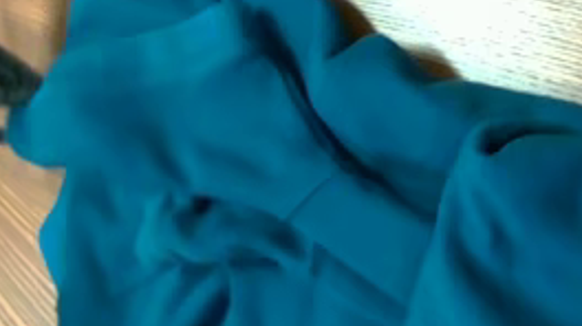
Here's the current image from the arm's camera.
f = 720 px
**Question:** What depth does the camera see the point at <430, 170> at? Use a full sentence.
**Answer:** Seen from the camera, the point at <430, 170> lies at a depth of 27.0 centimeters.

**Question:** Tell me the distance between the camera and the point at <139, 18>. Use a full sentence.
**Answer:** The point at <139, 18> is at a depth of 36.4 centimeters.

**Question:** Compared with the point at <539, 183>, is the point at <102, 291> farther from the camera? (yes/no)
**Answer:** Yes.

